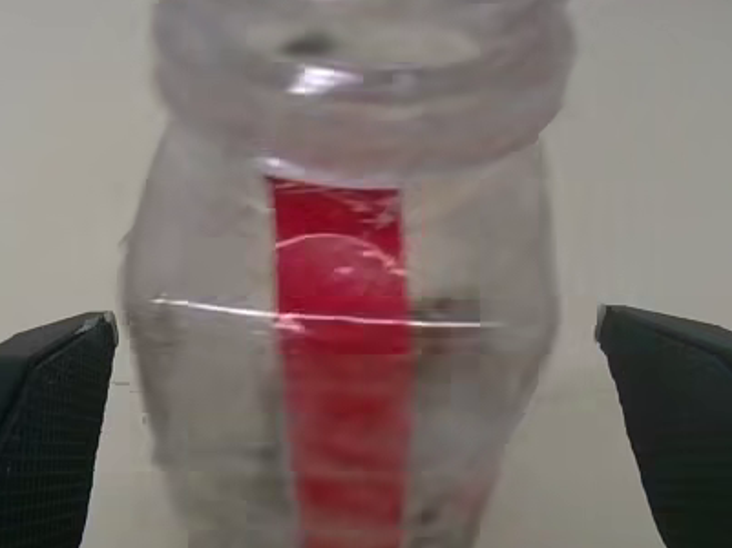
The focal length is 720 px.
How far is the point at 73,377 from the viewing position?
8.3 cm

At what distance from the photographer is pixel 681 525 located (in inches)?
3.30

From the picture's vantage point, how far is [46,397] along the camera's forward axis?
74 mm

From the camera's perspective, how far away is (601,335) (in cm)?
10.7

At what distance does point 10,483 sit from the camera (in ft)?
0.210
